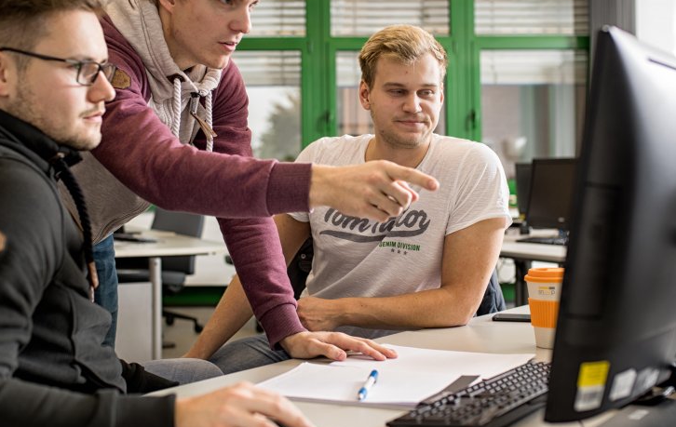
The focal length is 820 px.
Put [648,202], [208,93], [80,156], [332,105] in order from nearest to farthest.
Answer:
[648,202] → [80,156] → [208,93] → [332,105]

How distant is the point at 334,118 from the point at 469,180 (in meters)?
4.76

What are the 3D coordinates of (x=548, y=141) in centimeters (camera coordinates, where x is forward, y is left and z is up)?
(682, -176, 60)

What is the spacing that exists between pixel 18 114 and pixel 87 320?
0.29 meters

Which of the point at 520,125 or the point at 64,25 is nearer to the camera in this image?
the point at 64,25

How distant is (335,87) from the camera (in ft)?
21.8

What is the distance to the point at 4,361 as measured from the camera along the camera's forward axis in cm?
86

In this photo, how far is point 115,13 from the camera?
1515mm

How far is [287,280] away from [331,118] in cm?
507

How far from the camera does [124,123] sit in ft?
4.14

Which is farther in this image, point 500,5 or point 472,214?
point 500,5

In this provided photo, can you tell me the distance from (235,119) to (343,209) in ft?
2.64

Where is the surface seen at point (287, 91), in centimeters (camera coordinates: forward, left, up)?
(664, 42, 100)

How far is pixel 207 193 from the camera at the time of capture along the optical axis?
44.9 inches

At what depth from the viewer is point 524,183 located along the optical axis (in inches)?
202

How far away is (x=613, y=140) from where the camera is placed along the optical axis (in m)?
0.75

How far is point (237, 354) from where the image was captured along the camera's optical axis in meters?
1.81

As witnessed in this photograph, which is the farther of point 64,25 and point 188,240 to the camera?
point 188,240

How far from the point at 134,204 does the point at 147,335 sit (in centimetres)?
249

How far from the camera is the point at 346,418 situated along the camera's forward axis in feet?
3.38

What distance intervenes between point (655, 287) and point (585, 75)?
625 cm

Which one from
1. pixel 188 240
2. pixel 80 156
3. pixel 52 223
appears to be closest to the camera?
pixel 52 223

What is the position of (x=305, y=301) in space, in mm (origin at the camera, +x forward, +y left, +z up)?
(1816, 71, -196)
